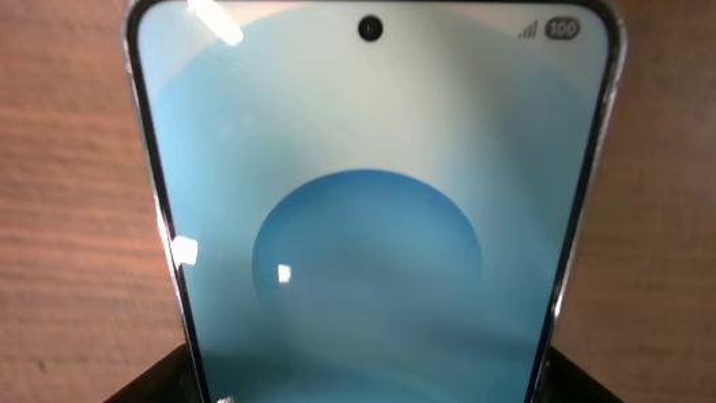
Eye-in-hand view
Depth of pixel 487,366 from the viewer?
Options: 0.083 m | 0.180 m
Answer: 0.083 m
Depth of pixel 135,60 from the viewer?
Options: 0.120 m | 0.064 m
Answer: 0.064 m
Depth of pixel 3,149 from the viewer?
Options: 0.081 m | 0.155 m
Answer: 0.081 m
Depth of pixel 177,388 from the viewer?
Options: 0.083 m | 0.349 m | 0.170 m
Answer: 0.083 m
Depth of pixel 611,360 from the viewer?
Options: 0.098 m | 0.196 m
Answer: 0.098 m
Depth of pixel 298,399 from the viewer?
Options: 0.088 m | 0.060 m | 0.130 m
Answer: 0.088 m
